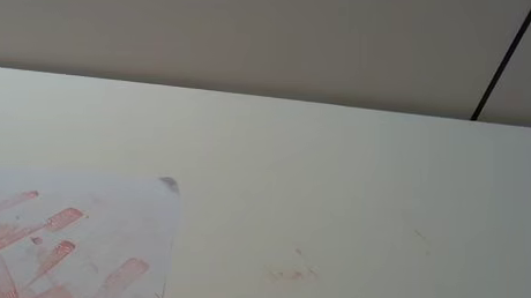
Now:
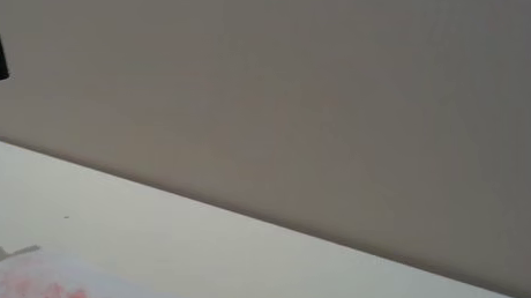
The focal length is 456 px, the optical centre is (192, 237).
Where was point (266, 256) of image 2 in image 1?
[57, 106]
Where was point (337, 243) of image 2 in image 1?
[136, 82]
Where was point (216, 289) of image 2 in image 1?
[2, 146]
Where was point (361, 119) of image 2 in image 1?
out of view
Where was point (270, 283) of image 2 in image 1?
[62, 130]
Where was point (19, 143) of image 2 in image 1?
out of view
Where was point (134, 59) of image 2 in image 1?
out of view
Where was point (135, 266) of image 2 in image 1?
out of view
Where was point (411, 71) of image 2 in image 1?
out of view
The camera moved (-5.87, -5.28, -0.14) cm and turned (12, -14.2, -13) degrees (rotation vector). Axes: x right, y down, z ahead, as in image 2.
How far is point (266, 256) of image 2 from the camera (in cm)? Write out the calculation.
Same point in image 1: (57, 106)
Lens distortion: small
With the camera's turn undone = (57, 106) rotated by (-12, 14.2, 13) degrees = (196, 195)
Disparity in x = 196 - 266 = -70 px
Pixels from centre = 196 - 192 = 4 px
Depth = (focal length * move right - pixels from centre * move ahead) / disparity = (456 * (-5.87) - 4 * (-0.14)) / (-70) = (-2676.72 - (-0.56)) / (-70) = -2676.16 / (-70) = 38.2 cm
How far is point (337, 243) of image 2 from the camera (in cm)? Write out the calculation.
Same point in image 1: (136, 82)
Lens distortion: small
With the camera's turn undone = (136, 82) rotated by (-12, 14.2, 13) degrees = (273, 186)
Disparity in x = 273 - 337 = -64 px
Pixels from centre = 273 - 192 = 81 px
Depth = (focal length * move right - pixels from centre * move ahead) / disparity = (456 * (-5.87) - 81 * (-0.14)) / (-64) = (-2676.72 - (-11.34)) / (-64) = -2665.38 / (-64) = 41.6 cm
